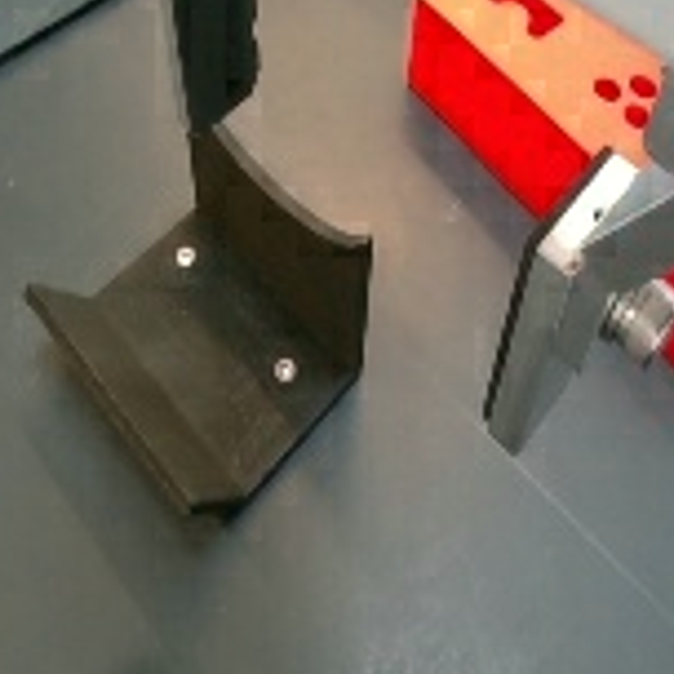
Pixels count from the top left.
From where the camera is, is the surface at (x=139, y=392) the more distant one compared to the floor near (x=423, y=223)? No
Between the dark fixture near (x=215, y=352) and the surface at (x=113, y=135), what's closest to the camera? dark fixture near (x=215, y=352)
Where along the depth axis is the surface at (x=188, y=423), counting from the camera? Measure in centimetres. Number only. 31.9
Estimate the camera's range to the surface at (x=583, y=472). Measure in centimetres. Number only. 32.4
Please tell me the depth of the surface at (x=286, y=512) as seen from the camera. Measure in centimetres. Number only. 30.9
